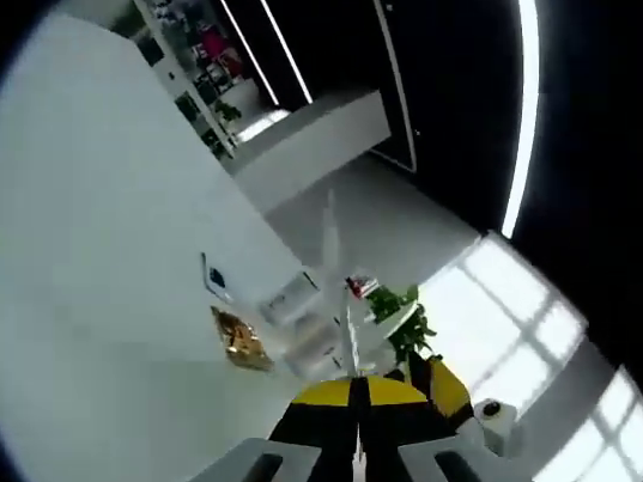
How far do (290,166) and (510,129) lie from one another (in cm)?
231.3

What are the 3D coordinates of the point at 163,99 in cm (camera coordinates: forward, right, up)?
(51.7, -44.6, 39.2)

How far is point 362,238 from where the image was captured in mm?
3048

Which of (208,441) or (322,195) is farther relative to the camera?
(322,195)

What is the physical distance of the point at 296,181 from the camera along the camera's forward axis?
2.916 meters

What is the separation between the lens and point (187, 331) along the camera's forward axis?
0.512ft

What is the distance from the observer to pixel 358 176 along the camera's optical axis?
3763 millimetres

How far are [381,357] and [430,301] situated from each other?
168.2cm

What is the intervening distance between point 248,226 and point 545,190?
2.479m

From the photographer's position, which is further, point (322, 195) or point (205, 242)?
point (322, 195)

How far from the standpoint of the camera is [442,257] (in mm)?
2544

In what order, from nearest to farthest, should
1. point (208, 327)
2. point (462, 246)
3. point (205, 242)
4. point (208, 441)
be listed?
point (208, 441) → point (208, 327) → point (205, 242) → point (462, 246)

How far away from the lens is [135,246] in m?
0.156

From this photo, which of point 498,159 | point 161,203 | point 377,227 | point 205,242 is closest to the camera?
point 161,203

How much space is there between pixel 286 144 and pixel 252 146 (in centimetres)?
42.9

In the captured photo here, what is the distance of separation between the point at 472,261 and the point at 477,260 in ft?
0.200

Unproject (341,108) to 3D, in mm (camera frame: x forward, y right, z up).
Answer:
(2590, 190, 1510)

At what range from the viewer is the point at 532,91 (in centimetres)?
97.1

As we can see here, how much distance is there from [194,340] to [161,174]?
23.8cm

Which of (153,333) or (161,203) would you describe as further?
(161,203)

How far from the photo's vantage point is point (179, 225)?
25.7 cm

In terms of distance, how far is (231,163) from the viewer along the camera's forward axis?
2627mm

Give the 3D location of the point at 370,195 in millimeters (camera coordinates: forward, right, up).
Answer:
(3429, 669, 635)
